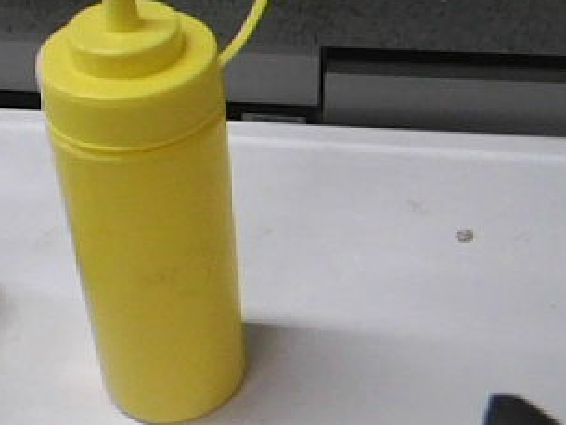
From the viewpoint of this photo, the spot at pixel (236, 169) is 52.3 centimeters away.
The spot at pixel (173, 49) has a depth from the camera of 29.2 centimeters.
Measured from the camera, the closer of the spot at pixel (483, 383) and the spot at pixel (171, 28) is the spot at pixel (171, 28).
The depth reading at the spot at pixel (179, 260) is 32.6 centimeters.
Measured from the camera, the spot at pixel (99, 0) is 51.4 centimeters away.
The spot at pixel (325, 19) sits 50.3 centimeters from the camera.
